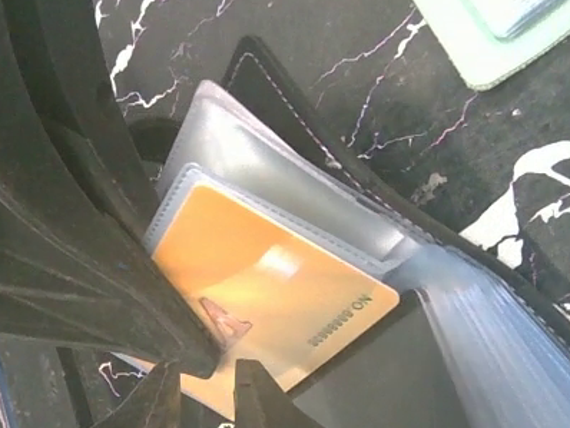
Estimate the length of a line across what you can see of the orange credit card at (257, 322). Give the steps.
True span: about 5.1 cm
Opposite edges: (157, 264), (324, 361)
Span in the image = sqrt((324 - 157)^2 + (361 - 264)^2) = 193 px
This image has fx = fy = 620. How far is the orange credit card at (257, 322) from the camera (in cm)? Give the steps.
Distance = focal length * true span / span in the image = 620 * 5.1 / 193 = 16.4 cm
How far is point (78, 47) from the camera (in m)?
0.134
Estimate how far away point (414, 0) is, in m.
0.169
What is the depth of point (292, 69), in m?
0.209
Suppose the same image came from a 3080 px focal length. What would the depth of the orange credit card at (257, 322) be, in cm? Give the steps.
Distance = focal length * true span / span in the image = 3080 * 5.1 / 193 = 81.4 cm
